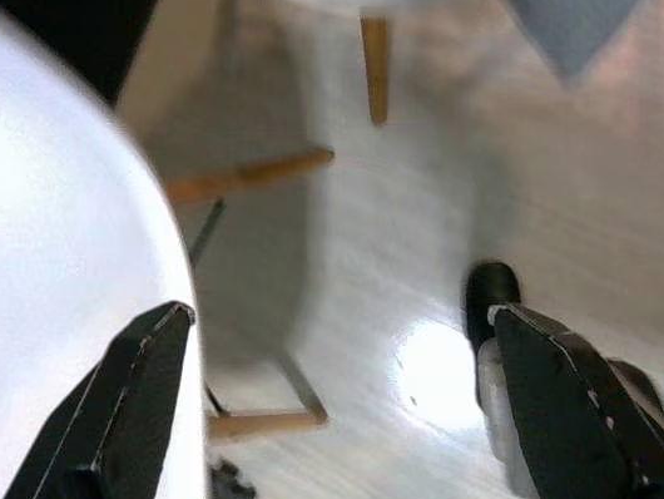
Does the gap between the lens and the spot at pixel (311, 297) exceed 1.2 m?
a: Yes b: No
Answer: b
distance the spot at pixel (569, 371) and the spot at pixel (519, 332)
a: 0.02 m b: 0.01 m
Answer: a
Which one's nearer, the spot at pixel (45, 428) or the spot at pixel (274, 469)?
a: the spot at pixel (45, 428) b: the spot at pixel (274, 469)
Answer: a
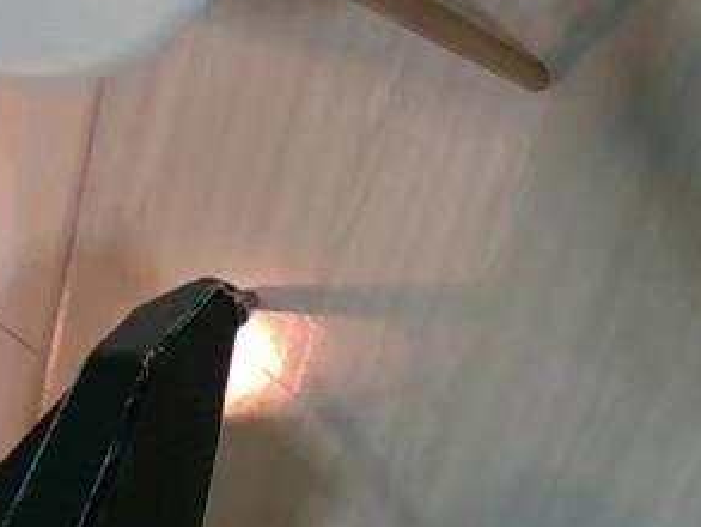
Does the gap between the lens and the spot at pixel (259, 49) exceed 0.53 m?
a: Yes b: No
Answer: a
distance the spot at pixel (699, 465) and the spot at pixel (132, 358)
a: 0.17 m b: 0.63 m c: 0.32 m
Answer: b
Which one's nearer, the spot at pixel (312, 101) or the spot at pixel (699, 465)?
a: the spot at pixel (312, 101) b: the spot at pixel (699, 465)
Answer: b
